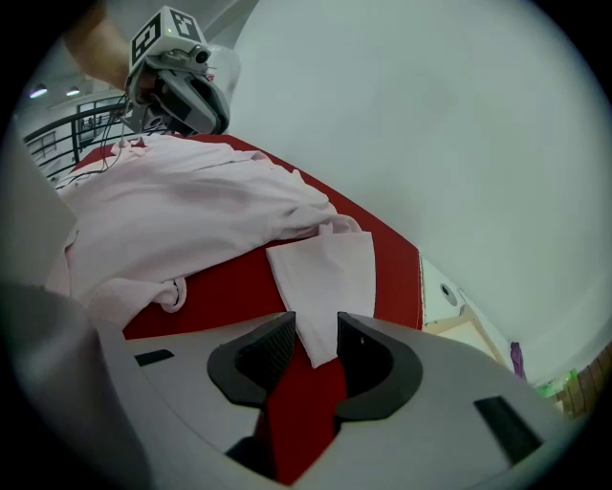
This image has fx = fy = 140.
> What distance separates the sleeve located at column 325, row 268 from the camera in centimeters? Roughly is fine. Just the number.
17
> Tell me if pixel column 322, row 237 is nearer to the camera than 9.9 centimeters.
No.
> distance camera pixel column 325, row 310
In centimeters, please. Roughly is fine. Just the number.
13
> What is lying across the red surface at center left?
A pale pink garment
> Farther one, pixel column 196, row 225 or pixel column 313, row 347?
pixel column 196, row 225
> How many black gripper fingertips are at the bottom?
Two
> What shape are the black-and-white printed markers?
Square
